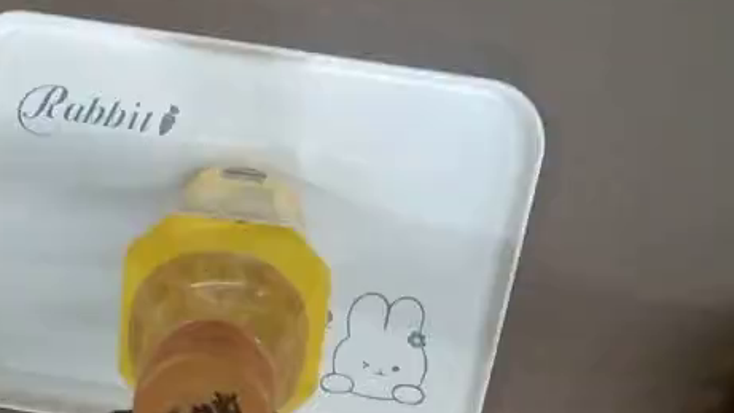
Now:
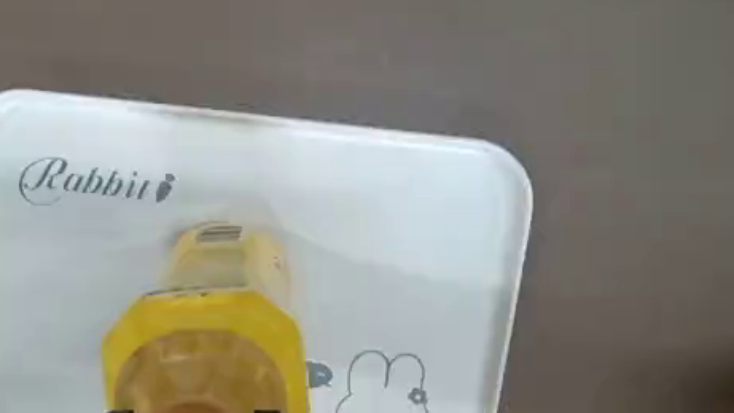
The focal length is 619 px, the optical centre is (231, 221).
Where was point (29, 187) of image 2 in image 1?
[28, 115]
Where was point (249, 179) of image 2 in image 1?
[256, 114]
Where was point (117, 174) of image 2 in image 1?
[119, 105]
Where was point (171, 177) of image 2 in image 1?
[175, 110]
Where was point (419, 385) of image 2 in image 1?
[418, 328]
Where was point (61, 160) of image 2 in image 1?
[61, 88]
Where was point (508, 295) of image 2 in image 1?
[512, 245]
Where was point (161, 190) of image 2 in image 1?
[164, 123]
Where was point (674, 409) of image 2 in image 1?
[669, 360]
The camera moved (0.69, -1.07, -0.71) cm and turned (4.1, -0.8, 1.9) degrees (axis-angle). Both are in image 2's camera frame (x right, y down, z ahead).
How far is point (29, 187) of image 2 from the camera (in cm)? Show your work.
In image 1: (28, 115)
Lens distortion: small
With the camera's turn undone = (28, 115) rotated by (-4.1, 0.8, -1.9) degrees = (37, 167)
Disparity in y = 167 - 187 = -20 px
Pixels from centre = 167 - 221 = -54 px
Depth = (focal length · move down - pixels from centre · move ahead) / disparity = (619 · (-1.07) - (-54) · (-0.71)) / (-20) = (-662.33 - 38.34) / (-20) = -700.67 / (-20) = 35.0 cm
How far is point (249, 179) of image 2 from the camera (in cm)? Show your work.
In image 1: (256, 114)
Lens distortion: small
With the camera's turn undone = (256, 114) rotated by (-4.1, 0.8, -1.9) degrees = (262, 158)
Disparity in y = 158 - 179 = -21 px
Pixels from centre = 158 - 221 = -63 px
Depth = (focal length · move down - pixels from centre · move ahead) / disparity = (619 · (-1.07) - (-63) · (-0.71)) / (-21) = (-662.33 - 44.73) / (-21) = -707.06 / (-21) = 33.7 cm
